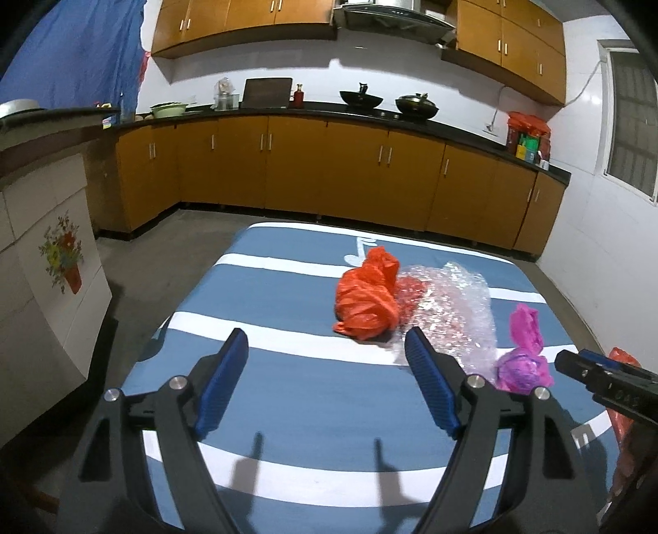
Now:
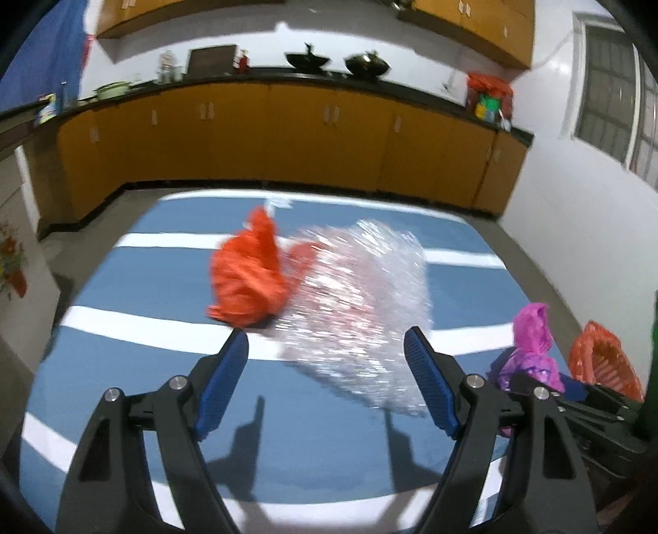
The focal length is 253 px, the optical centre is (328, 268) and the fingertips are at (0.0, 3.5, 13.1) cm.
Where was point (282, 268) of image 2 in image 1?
[399, 295]
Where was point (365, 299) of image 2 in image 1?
[459, 320]
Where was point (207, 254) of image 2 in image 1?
[316, 279]
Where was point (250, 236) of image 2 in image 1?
[376, 269]
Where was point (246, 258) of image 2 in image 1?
[373, 285]
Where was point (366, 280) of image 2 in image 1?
[458, 306]
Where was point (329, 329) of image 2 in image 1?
[437, 340]
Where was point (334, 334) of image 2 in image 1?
[440, 345]
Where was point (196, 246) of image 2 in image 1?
[302, 272]
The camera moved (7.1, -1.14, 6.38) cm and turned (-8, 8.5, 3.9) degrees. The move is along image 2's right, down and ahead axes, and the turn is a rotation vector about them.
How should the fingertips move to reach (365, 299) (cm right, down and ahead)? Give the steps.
In image 1: (459, 320)
Lens distortion: too large to triangulate
Depth by eye: about 17.8 cm
Right of the camera = (x - centre x) * depth / focal length = (365 - 328) * 17.8 / 253 = 2.6 cm
Down from the camera = (y - centre y) * depth / focal length = (299 - 268) * 17.8 / 253 = 2.2 cm
From the fingertips = (right, down, depth) - fingertips = (2.6, 2.2, 17.8) - (0.0, 3.5, 13.1) = (2.6, -1.3, 4.7) cm
Between the fingers? no
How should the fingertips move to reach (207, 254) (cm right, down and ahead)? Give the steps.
In image 1: (316, 279)
Lens distortion: too large to triangulate
Depth by eye: about 26.0 cm
Right of the camera: about -13.5 cm
Down from the camera: about -1.6 cm
From the fingertips = (right, down, depth) - fingertips = (-13.5, -1.6, 26.0) - (0.0, 3.5, 13.1) = (-13.5, -5.1, 12.9) cm
Between the fingers? no
